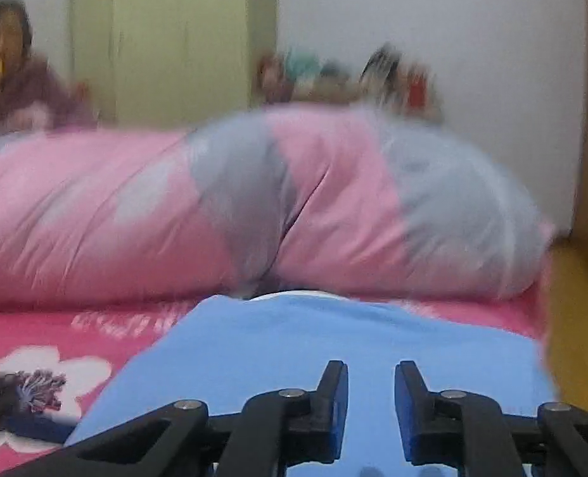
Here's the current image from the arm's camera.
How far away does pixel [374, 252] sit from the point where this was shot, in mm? 658 mm
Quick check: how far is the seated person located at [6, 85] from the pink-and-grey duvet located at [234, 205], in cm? 92.7 cm
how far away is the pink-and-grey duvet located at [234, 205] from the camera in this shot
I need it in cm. 65.5 cm
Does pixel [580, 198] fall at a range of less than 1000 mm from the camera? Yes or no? No
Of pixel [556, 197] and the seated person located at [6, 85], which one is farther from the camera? Pixel [556, 197]
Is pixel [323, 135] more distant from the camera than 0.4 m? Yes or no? Yes
